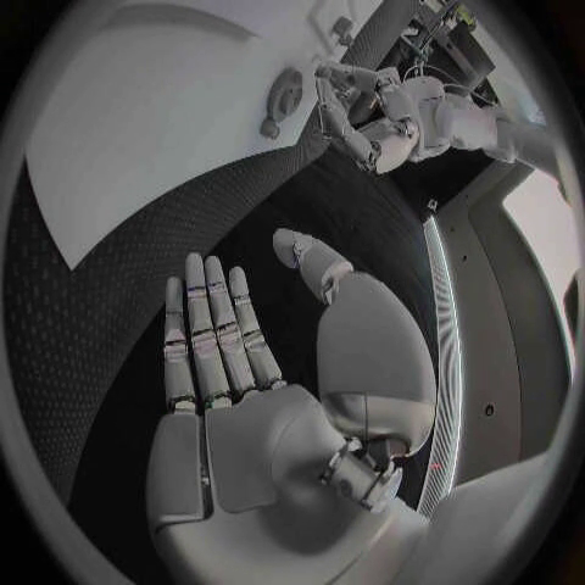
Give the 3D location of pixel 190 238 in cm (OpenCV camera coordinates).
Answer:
(-13.5, -5.8, 19.6)

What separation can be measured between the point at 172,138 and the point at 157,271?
0.131 metres

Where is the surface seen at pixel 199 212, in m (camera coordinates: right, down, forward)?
(-0.114, -0.080, 0.181)

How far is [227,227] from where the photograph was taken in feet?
0.935

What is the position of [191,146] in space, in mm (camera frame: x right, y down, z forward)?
(-83, -98, 105)

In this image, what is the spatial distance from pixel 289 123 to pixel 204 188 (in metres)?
0.169

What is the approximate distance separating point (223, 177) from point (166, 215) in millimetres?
87

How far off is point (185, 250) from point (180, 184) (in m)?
0.094

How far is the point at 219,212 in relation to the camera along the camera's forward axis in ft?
0.760

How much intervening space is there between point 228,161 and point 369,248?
113.8 centimetres

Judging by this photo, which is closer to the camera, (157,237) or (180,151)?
(180,151)

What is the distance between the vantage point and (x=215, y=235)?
0.261 meters

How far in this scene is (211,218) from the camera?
0.218 meters

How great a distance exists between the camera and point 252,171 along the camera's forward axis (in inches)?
9.51

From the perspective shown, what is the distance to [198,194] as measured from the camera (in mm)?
159

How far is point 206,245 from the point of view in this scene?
0.252 meters

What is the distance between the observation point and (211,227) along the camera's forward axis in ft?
0.766

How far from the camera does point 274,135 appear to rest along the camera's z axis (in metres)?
0.174

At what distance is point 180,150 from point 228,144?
63mm
